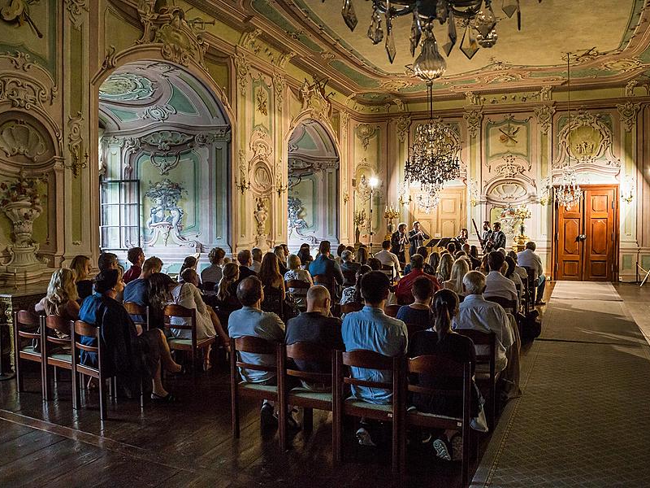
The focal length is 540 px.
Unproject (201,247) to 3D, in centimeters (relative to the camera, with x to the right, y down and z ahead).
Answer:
(-221, 7, 970)

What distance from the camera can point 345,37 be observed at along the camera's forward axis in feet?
33.6

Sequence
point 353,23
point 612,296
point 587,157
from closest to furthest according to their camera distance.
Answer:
point 353,23
point 612,296
point 587,157

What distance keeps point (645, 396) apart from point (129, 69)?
7.65m

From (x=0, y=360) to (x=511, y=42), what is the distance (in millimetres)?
9886

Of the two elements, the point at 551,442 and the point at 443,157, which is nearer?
the point at 551,442

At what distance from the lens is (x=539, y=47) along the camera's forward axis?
35.1 feet

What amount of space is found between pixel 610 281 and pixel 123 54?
39.7 ft

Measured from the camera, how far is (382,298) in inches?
130

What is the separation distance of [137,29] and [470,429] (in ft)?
22.4

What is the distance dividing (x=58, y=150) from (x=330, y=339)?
180 inches

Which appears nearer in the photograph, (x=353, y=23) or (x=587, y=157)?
(x=353, y=23)

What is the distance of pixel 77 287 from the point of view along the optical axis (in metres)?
4.66

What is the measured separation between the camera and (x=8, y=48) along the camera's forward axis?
573 cm

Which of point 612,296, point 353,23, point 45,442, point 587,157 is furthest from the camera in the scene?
point 587,157

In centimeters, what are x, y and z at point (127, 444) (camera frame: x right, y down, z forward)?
(-127, 129, 352)

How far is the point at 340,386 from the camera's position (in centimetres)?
318

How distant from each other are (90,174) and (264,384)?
437 centimetres

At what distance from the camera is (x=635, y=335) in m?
6.93

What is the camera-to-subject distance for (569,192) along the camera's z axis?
12423 millimetres

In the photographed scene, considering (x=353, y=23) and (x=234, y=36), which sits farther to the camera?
(x=234, y=36)

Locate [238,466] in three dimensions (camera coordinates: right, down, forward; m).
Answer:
(-0.51, 1.31, 3.21)

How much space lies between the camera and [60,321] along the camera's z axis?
4.19 m
